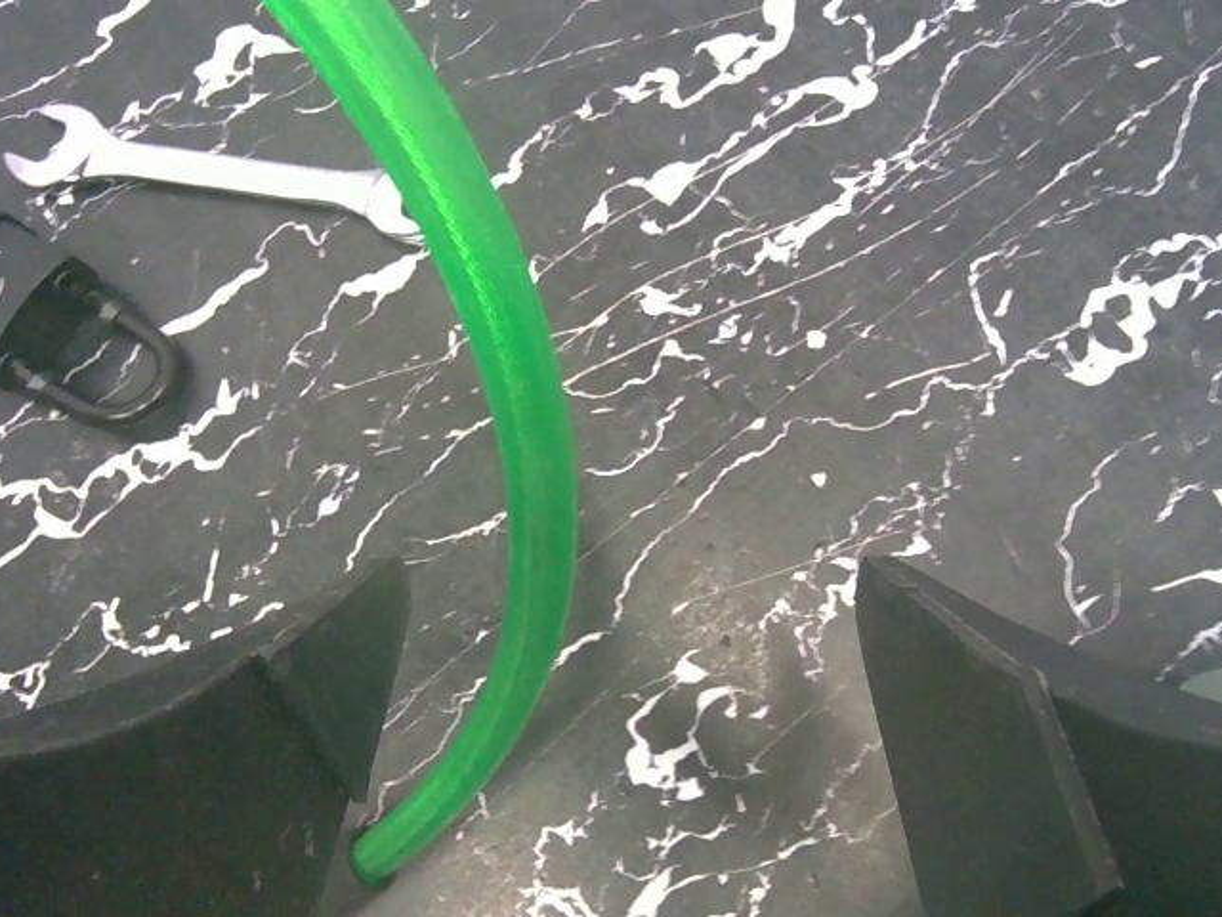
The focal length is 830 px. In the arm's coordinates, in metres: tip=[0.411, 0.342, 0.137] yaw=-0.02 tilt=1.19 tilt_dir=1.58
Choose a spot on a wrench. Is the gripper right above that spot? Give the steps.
Wrench: pixel (90, 153)
Spot straight below the gripper: (657, 643)
Gap right in the image ≈ -0.217 m
Gap up in the image ≈ 0.188 m
Image right, in the arm's axes = (cos(yaw), sin(yaw)) = (cos(-0.02), sin(-0.02)) = (1.000, -0.020)
Image up, in the arm's axes = (-sin(yaw), cos(yaw)) = (0.020, 1.000)
Move = gap right * image right + gap up * image up = -0.217 * (1.000, -0.020) + 0.188 * (0.020, 1.000) = (-0.213, 0.192) m
Target = tip + move = (0.411, 0.342) + (-0.213, 0.192) = (0.198, 0.534) m
Length of the move = sqrt((-0.213)^2 + 0.192^2) = 0.287 m
Lined up (within 0.02 m)? 0.287 >= 0.02, so no
